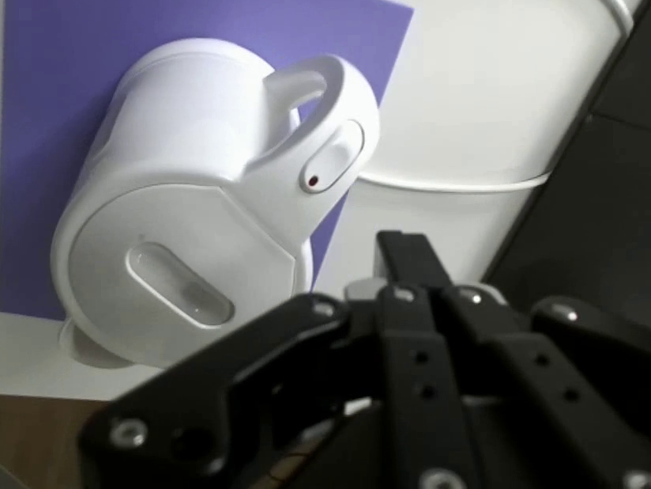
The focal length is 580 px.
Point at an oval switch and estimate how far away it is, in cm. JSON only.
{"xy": [333, 156], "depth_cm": 25.5}
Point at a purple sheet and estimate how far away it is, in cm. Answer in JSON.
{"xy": [44, 101], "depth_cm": 40.6}
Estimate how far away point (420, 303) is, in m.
0.12
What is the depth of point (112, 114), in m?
0.34
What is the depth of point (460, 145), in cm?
44.7
